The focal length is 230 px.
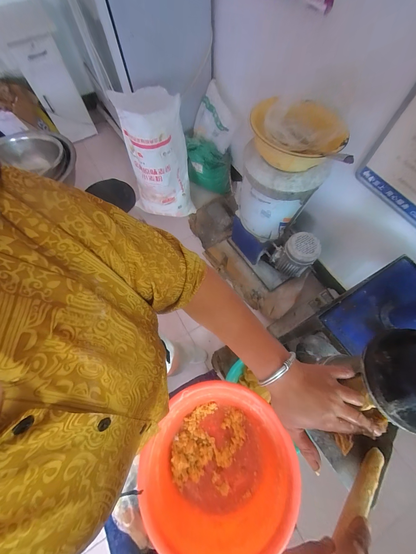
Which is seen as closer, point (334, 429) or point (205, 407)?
point (334, 429)

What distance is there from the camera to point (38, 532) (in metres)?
0.172

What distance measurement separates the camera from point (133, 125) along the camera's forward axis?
103.6 cm

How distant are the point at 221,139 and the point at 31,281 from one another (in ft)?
4.902

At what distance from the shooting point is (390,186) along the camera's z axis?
2.714 ft

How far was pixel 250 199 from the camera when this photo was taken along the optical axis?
1054 millimetres

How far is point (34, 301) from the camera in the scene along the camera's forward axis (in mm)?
178

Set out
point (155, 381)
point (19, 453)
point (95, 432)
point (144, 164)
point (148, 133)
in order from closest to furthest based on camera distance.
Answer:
point (19, 453) < point (95, 432) < point (155, 381) < point (148, 133) < point (144, 164)

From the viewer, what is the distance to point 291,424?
316mm

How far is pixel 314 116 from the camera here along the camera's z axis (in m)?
0.814

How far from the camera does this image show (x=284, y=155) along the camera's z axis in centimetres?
79.6

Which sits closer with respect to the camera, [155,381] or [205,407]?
[155,381]

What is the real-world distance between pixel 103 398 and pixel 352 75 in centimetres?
121.2

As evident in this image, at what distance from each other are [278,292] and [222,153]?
3.132ft

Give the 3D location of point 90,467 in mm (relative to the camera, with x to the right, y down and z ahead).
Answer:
(-108, 175, 211)

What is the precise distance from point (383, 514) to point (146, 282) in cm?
163.8

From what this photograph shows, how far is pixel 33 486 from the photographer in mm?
170

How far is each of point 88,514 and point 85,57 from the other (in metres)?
2.406

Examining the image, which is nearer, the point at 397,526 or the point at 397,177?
the point at 397,177

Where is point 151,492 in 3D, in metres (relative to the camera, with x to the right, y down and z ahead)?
(-0.156, 0.598, 0.636)

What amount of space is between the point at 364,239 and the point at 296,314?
1.715 feet

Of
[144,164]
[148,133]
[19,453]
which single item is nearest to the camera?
[19,453]

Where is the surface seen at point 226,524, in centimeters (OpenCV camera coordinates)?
(5.4, 71.0, 65.9)
